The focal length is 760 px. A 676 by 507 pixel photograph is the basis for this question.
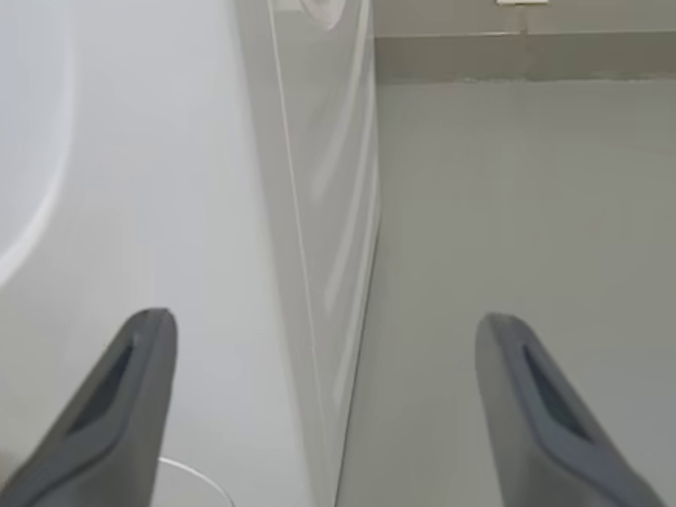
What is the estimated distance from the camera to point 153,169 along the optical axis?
317 millimetres

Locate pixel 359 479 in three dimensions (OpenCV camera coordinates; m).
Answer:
(0.015, 0.167, 0.579)

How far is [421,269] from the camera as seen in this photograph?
759mm

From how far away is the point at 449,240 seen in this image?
2.592 feet

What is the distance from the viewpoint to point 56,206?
34.1 centimetres

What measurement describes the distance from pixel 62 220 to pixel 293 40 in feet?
0.444

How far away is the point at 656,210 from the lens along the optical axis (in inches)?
31.67

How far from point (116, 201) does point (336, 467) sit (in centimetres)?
27.4

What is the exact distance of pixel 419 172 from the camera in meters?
0.892

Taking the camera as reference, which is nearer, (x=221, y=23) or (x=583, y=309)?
(x=221, y=23)

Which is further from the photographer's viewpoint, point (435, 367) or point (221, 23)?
point (435, 367)

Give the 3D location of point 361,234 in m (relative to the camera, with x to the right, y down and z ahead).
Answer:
(0.018, -0.016, 0.634)

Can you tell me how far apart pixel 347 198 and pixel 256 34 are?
0.261m

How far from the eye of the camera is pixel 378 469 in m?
0.585

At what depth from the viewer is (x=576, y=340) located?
673mm

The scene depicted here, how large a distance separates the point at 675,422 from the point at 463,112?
0.509m

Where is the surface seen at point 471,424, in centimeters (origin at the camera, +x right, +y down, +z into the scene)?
(10.3, 13.3, 61.3)

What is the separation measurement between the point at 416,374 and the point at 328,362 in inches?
7.52

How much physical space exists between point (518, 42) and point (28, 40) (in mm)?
813

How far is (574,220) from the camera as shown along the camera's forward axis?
80.2 cm
